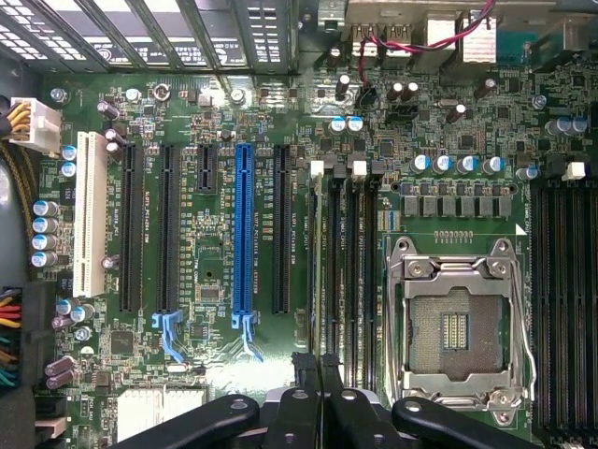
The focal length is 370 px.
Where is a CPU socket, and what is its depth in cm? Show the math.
Pixel: (458, 353)
Endpoints: (385, 329), (527, 332)
Size in pixels = sqrt((527 - 385)^2 + (332 - 329)^2) = 142 px
Physical size: about 7.8 cm
Distance from the camera = focal length * physical size / size in pixels = 370 * 7.8 / 142 = 20.3 cm
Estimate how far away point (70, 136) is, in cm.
20.3
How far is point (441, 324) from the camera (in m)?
0.199
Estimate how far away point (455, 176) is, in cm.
20.4
